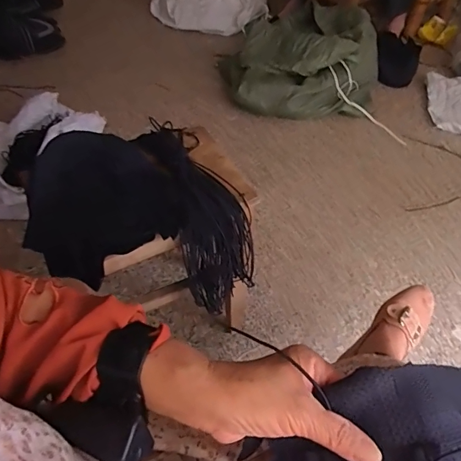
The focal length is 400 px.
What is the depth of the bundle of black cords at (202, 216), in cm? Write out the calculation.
Edge pixels: (151, 118), (223, 303)
Real span: about 34.7 cm
Span in pixels = sqrt((223 - 151)^2 + (303 - 118)^2) = 199 px
Depth = focal length * real span / span in pixels = 400 * 34.7 / 199 = 69.7 cm
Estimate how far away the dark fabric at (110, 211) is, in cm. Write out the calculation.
Edge pixels: (96, 133), (96, 290)
Real span: about 23.7 cm
Span in pixels = 290 - 133 = 157 px
Depth = focal length * real span / span in pixels = 400 * 23.7 / 157 = 60.4 cm
